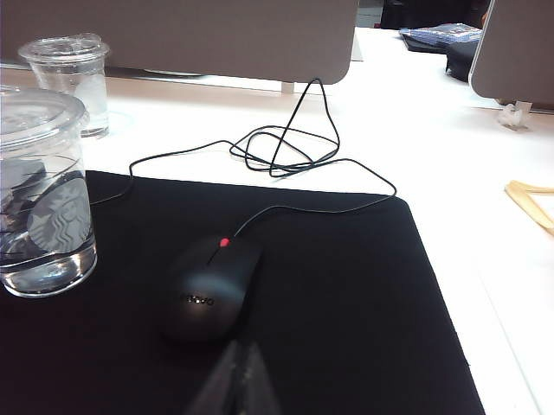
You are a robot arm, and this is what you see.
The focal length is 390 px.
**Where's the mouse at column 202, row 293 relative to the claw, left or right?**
Left, no doubt.

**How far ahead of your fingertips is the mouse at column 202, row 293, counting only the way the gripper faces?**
Estimated 4.7in.

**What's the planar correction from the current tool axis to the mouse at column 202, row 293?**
The gripper should go 1.7in to the left and 3.8in down.

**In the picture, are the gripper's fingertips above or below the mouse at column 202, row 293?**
The gripper's fingertips appear below the mouse at column 202, row 293 in the picture.

